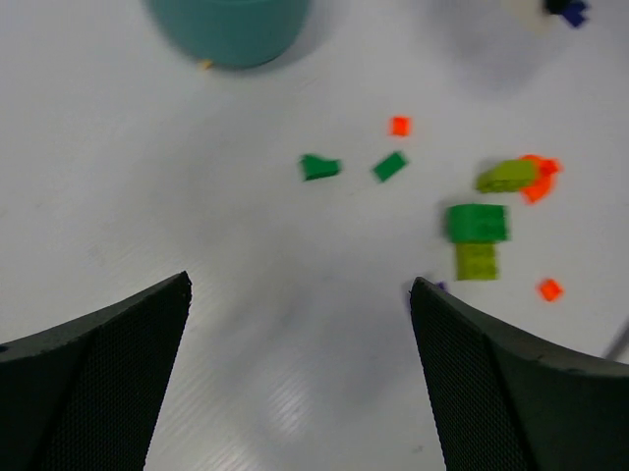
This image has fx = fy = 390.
What is the depth value of the bowl at (x=228, y=29)?
10.8 inches

which one is more distant pixel (x=495, y=425) or pixel (x=479, y=288)
Pixel (x=479, y=288)

Could you work out the distance between pixel (x=269, y=274) and the bowl at (x=228, y=29)?
7.5 inches

Depth reading at pixel (x=269, y=274)?
12.8 inches

What depth would a depth sensor at the camera report for pixel (x=455, y=444)?
4.0 inches

Tell me the distance between the camera and pixel (x=80, y=252).
11.6 inches

I wonder if pixel (x=527, y=78) is further away from the camera than pixel (x=110, y=87).
Yep

